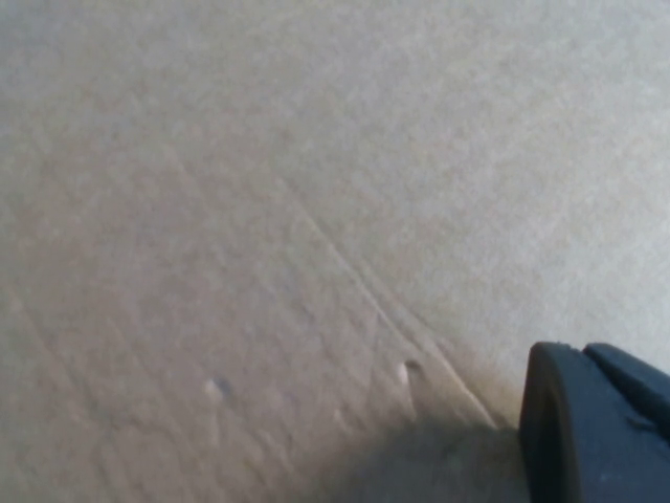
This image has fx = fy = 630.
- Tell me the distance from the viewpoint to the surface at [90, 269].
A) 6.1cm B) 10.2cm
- B
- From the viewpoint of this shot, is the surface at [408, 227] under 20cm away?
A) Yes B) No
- A
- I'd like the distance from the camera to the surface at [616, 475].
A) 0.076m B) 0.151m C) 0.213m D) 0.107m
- A
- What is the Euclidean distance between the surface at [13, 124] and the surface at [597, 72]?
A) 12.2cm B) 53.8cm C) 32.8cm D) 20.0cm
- A
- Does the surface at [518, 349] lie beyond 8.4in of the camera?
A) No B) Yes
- A
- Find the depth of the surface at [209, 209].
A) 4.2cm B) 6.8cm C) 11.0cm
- C
